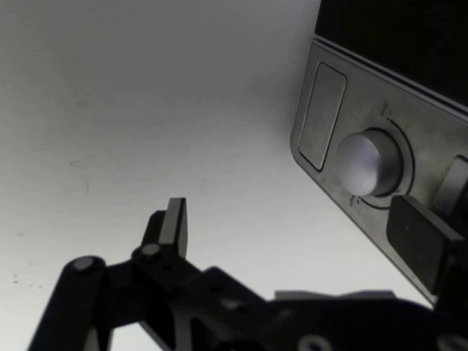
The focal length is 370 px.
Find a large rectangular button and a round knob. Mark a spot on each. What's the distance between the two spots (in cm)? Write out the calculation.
Large rectangular button: pixel (322, 117), depth ≈ 21.2 cm
Round knob: pixel (362, 165), depth ≈ 17.0 cm
Gap across the image ≈ 2.8 cm
Depth gap = 21.2 − 17.0 = 4.2 cm
Total distance = √(gap across the image² + depth gap²) = √(2.8² + 4.2²) = 5.0 cm
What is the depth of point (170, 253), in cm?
11.3
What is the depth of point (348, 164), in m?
0.18
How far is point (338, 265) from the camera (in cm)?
37.4
